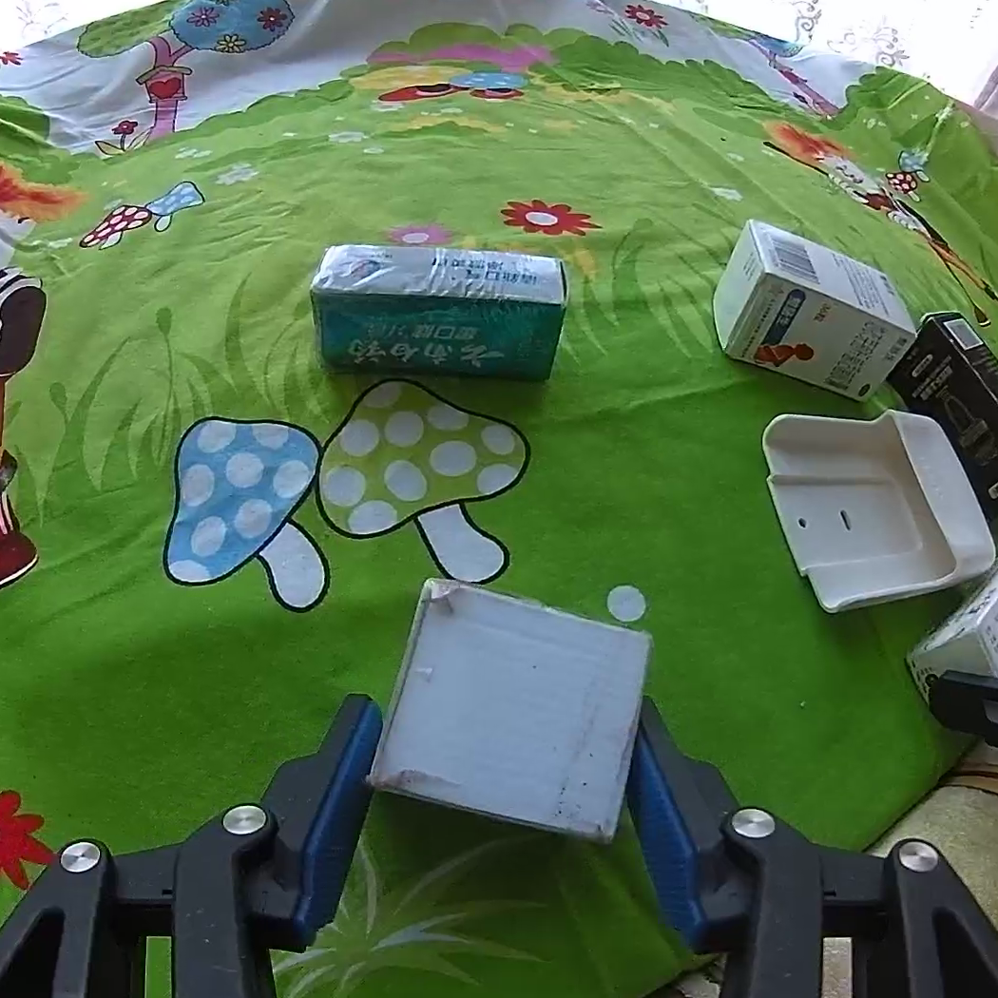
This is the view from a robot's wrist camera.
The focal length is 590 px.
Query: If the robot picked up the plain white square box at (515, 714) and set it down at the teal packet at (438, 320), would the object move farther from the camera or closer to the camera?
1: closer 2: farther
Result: 2
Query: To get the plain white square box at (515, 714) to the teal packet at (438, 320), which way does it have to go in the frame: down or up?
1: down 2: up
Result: 2
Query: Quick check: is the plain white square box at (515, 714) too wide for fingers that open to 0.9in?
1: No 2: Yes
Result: 2
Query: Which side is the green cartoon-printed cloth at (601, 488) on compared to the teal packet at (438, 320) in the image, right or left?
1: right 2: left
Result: 1
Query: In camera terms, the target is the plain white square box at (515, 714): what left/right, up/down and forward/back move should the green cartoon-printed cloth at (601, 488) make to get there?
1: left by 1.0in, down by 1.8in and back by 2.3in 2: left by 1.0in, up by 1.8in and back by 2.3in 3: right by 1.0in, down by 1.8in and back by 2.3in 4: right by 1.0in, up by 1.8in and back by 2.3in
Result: 1
